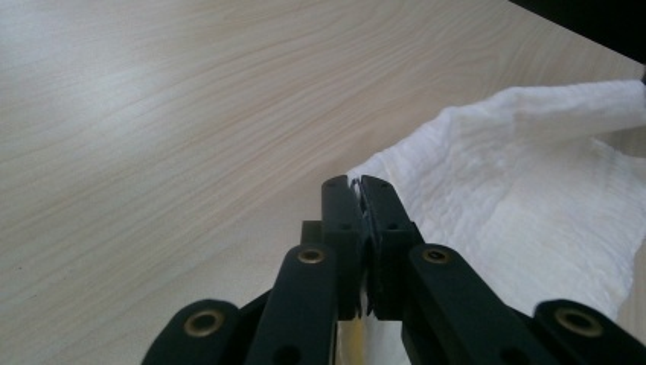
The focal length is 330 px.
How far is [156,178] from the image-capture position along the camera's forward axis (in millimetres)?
164

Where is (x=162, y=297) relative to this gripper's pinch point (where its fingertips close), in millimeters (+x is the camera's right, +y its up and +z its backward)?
(-74, -39, -18)

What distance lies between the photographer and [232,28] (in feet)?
0.87

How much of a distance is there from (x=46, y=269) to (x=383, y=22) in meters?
0.33

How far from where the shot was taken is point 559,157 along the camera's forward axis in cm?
23.7

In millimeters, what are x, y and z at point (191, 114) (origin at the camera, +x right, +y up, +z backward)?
(-77, 40, -195)

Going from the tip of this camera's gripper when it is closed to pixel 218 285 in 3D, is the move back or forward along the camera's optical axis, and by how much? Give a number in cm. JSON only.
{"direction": "forward", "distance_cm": 2.6}

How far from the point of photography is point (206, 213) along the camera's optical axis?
0.16 metres

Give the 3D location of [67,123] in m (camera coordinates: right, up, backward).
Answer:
(-0.134, 0.031, -0.173)

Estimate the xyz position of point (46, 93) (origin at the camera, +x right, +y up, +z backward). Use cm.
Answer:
(-15.3, 4.9, -18.2)

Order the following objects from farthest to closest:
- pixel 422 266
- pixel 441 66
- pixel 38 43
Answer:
pixel 441 66 → pixel 38 43 → pixel 422 266

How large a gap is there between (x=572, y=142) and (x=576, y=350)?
0.842ft

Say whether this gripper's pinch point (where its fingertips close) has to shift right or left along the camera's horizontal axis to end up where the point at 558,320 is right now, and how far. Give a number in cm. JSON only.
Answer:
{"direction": "right", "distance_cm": 3.0}

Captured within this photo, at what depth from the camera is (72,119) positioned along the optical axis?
0.17 metres

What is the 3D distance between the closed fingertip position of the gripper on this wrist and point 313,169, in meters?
0.08

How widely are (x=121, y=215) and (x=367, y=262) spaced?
0.12 metres

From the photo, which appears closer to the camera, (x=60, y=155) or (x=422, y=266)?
(x=422, y=266)

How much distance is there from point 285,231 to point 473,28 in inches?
13.78

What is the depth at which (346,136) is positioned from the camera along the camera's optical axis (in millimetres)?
213

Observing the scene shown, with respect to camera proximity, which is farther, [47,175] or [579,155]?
[579,155]

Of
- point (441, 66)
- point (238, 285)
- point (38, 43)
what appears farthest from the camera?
point (441, 66)

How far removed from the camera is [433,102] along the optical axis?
25.9 centimetres

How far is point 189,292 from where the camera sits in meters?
0.13

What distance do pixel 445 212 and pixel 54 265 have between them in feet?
0.61

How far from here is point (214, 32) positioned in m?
0.26

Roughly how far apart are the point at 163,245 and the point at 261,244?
0.138 feet

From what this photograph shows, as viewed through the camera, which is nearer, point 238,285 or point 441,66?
point 238,285
